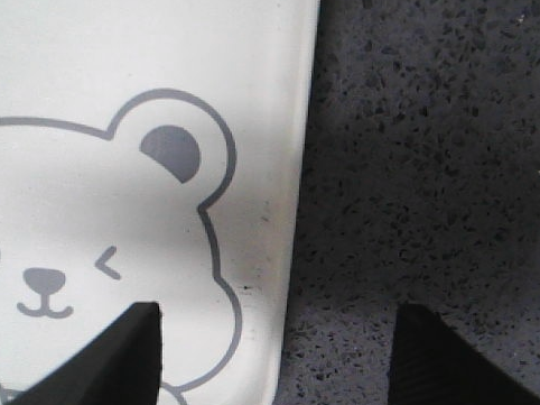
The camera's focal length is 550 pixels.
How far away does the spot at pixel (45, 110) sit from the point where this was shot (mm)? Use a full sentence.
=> The camera sees the spot at pixel (45, 110) at a depth of 156 millimeters.
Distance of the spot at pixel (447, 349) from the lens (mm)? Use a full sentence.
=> The spot at pixel (447, 349) appears at a camera distance of 95 millimeters.
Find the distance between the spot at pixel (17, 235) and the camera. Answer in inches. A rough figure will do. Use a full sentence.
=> From the lens, the spot at pixel (17, 235) is about 6 inches away.
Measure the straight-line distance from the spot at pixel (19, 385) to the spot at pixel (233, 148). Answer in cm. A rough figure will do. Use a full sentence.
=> The spot at pixel (19, 385) and the spot at pixel (233, 148) are 10 centimeters apart.
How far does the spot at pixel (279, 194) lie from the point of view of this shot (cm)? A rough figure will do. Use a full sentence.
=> From the lens, the spot at pixel (279, 194) is about 16 centimeters away.
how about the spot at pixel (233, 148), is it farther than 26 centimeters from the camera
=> no
